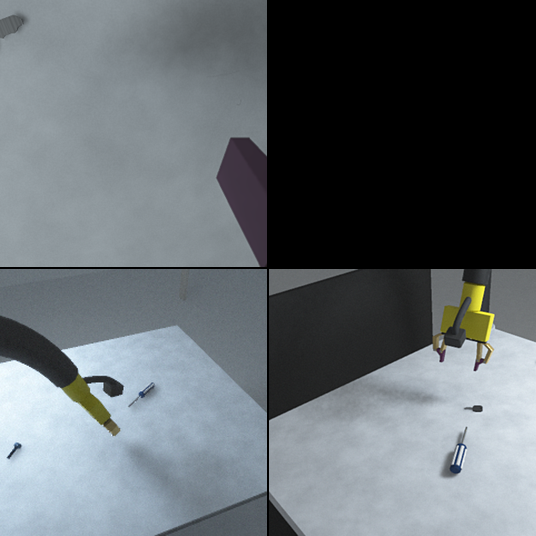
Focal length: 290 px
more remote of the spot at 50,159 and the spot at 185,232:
the spot at 185,232
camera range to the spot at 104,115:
16.1 cm
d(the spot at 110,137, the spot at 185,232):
8.7 cm
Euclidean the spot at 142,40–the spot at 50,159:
8.4 cm
